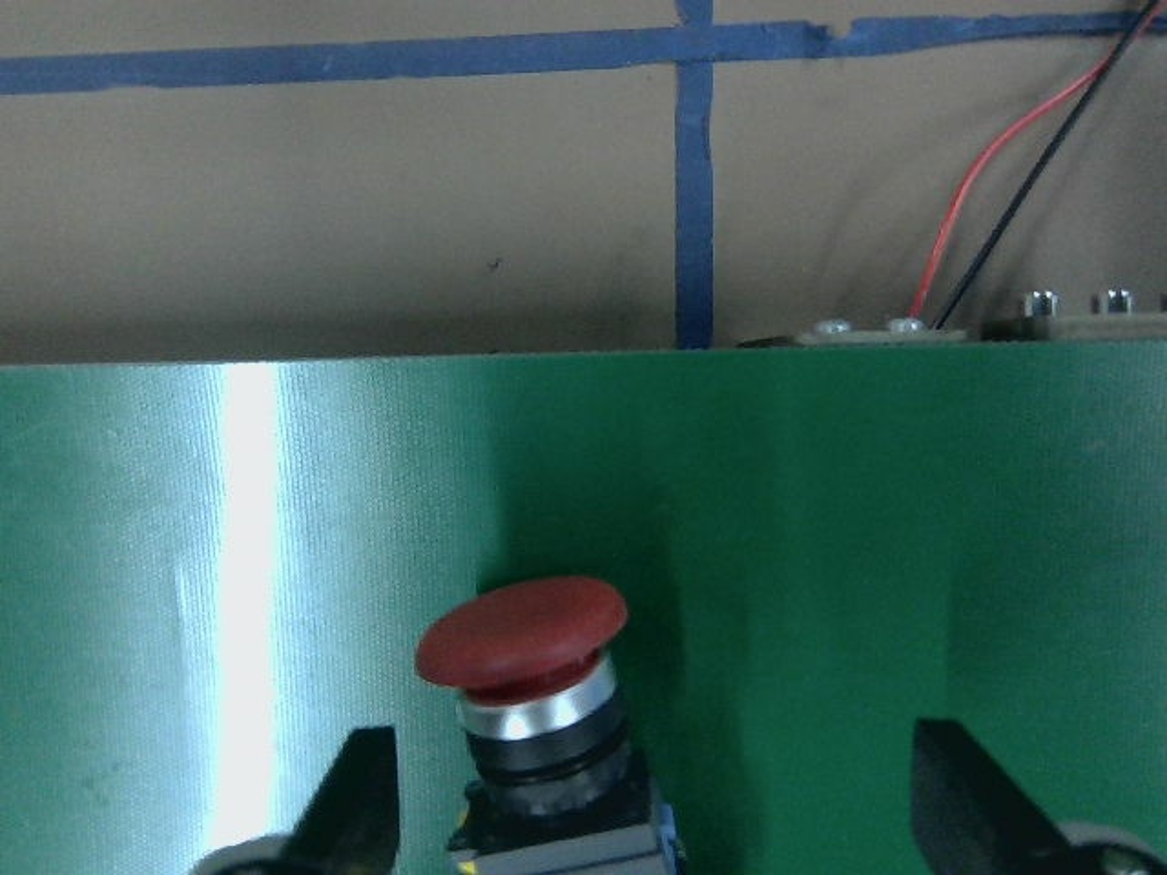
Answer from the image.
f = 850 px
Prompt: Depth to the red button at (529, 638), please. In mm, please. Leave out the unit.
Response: 150

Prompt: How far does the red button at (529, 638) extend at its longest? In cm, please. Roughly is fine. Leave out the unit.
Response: 4

